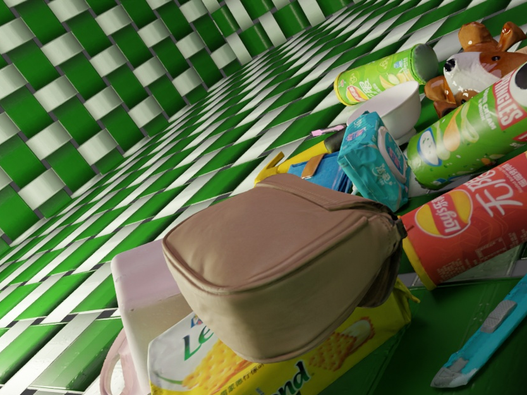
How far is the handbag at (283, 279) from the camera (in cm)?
45.1
